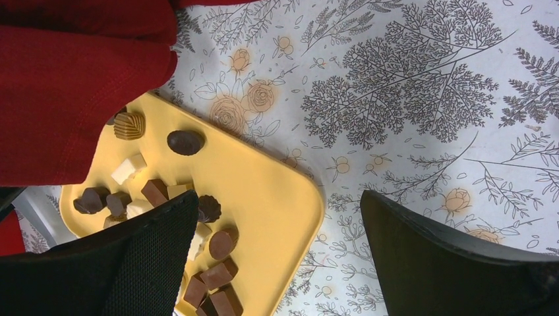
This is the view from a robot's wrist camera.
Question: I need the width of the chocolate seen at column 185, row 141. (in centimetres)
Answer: 2.3cm

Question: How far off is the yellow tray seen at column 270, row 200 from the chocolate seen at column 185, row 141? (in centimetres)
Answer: 10.0cm

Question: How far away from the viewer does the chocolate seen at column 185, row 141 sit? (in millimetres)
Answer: 275mm

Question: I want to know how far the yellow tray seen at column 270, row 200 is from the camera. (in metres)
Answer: 0.276m

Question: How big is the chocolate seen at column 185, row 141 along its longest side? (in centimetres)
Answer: 3.7cm

